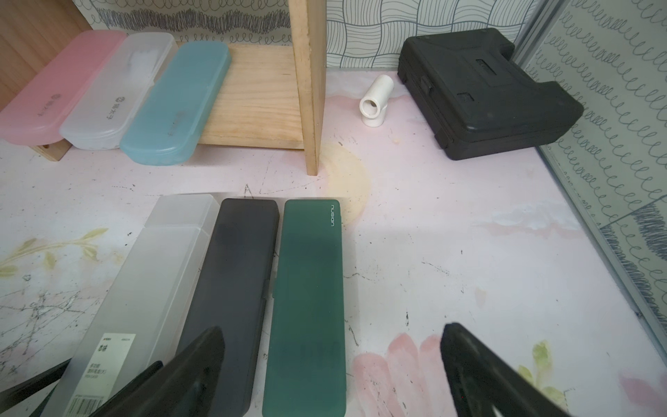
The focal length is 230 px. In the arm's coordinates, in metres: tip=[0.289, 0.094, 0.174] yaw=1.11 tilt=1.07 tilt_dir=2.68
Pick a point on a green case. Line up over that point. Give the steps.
Green case: pixel (304, 387)
Spot straight below the gripper: (329, 360)
Gap right in the image ≈ -0.021 m
Gap up in the image ≈ -0.018 m
Image right, in the arm's axes = (cos(yaw), sin(yaw)) = (cos(1.11), sin(1.11)) = (0.445, 0.896)
Image up, in the arm's axes = (-sin(yaw), cos(yaw)) = (-0.896, 0.445)
Move = gap right · image right + gap up · image up = -0.021 · (0.445, 0.896) + (-0.018) · (-0.896, 0.445) = (0.007, -0.027) m
New position = tip + move = (0.289, 0.094) + (0.007, -0.027) = (0.296, 0.067) m
Length of the move = √(0.007² + (-0.027)²) = 0.028 m
Lined up already (within 0.02 m)? 0.028 ≥ 0.02, so no
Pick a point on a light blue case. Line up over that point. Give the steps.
Light blue case: pixel (161, 139)
Spot straight below the gripper: (329, 360)
Gap right in the image ≈ -0.187 m
Gap up in the image ≈ 0.186 m
Image right, in the arm's axes = (cos(yaw), sin(yaw)) = (cos(1.11), sin(1.11)) = (0.445, 0.896)
Image up, in the arm's axes = (-sin(yaw), cos(yaw)) = (-0.896, 0.445)
Move = gap right · image right + gap up · image up = -0.187 · (0.445, 0.896) + 0.186 · (-0.896, 0.445) = (-0.250, -0.085) m
New position = tip + move = (0.289, 0.094) + (-0.250, -0.085) = (0.039, 0.009) m
Length of the move = √((-0.250)² + (-0.085)²) = 0.264 m
Lined up already (within 0.02 m)? 0.264 ≥ 0.02, so no
